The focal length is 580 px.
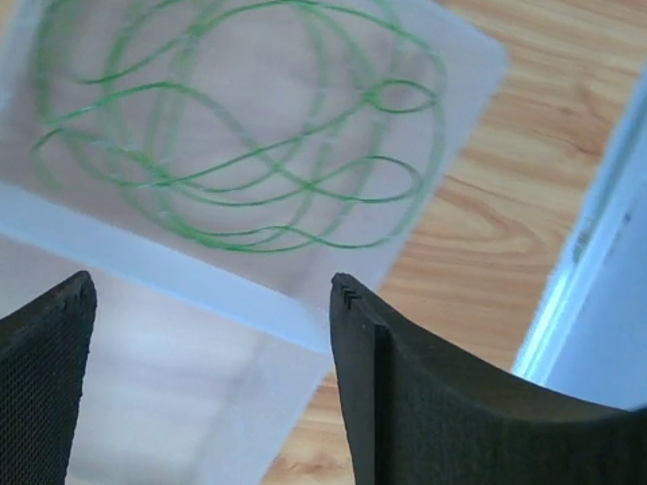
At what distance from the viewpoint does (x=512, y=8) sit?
0.288 m

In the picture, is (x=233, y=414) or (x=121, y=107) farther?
(x=233, y=414)

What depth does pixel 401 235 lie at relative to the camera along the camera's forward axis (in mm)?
313

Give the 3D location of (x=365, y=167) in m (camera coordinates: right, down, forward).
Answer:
(0.020, -0.037, 0.292)

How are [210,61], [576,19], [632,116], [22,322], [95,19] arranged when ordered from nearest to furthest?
[22,322] < [95,19] < [210,61] < [576,19] < [632,116]

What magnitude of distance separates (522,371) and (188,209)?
23.2 centimetres

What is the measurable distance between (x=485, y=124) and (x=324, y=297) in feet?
0.397

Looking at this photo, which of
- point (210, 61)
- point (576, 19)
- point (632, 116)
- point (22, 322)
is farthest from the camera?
point (632, 116)

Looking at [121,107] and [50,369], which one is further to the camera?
[121,107]

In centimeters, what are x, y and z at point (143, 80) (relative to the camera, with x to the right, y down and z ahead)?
(-8.0, -7.2, 24.5)

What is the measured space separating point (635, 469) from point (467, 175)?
27.7 cm

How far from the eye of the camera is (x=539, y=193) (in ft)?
1.089

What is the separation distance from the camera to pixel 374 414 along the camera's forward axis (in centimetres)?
10.9

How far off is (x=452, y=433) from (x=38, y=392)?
2.82 inches

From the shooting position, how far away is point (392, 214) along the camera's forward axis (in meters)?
0.307

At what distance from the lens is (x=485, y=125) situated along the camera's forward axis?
30.7 cm

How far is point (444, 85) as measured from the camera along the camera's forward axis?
291mm

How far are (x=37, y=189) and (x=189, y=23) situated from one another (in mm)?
101

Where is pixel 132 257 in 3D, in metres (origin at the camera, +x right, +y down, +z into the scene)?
(-0.092, 0.008, 0.271)

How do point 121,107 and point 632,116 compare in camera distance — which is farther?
point 632,116

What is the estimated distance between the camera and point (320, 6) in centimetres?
25.7

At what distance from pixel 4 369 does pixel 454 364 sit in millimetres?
69

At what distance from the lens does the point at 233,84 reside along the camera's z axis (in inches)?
10.16
